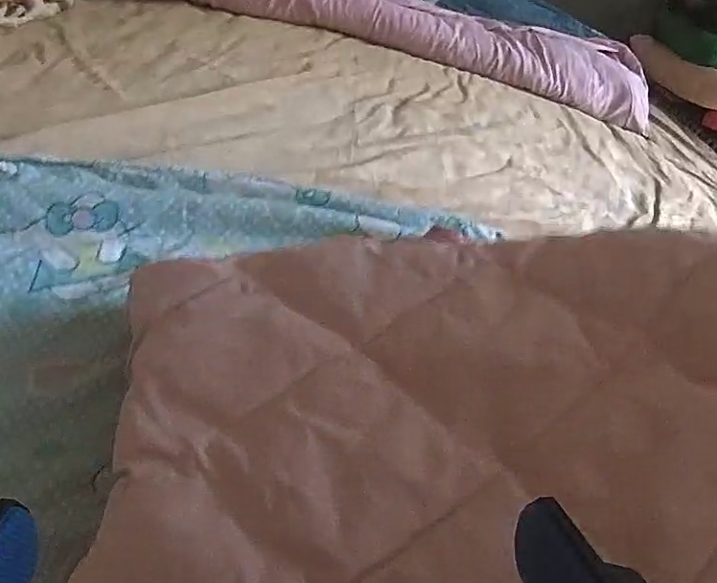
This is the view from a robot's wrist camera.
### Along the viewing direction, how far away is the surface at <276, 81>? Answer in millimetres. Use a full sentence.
Relative to the camera, the surface at <276, 81> sits at a depth of 719 millimetres.

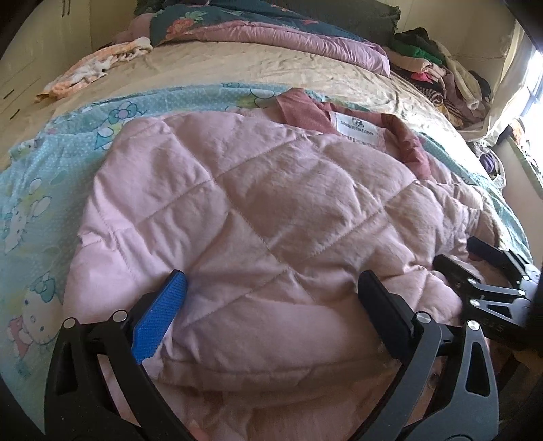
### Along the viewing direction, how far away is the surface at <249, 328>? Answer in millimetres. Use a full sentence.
Relative to the camera, the surface at <249, 328> sits at a depth of 78 millimetres.

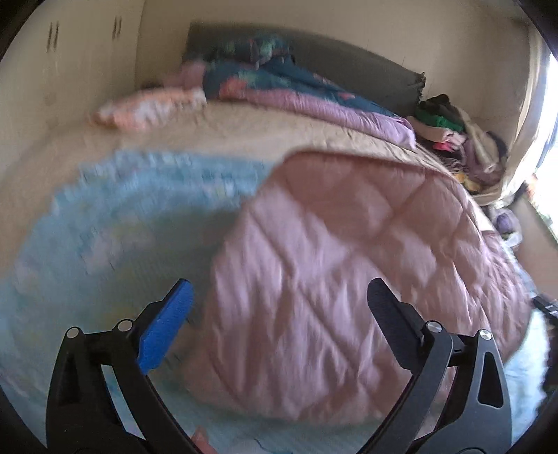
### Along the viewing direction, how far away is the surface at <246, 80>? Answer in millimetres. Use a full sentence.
Relative to the camera, the surface at <246, 80> sits at a depth of 890 millimetres.

